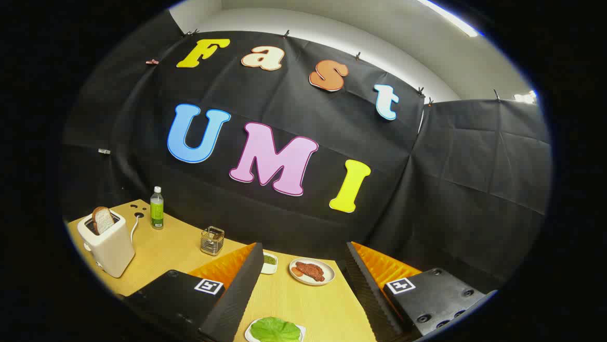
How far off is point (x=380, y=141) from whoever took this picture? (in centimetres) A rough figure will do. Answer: 87 cm or so.
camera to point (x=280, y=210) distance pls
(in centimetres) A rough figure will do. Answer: About 78 cm.
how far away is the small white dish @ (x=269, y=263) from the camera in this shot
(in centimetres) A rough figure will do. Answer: The camera is 58 cm from the small white dish @ (x=269, y=263).
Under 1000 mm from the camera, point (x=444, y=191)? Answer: yes
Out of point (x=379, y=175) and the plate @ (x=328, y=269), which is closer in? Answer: The plate @ (x=328, y=269), by the look of it.
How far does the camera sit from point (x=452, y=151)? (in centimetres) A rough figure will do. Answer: Maybe 67 cm.
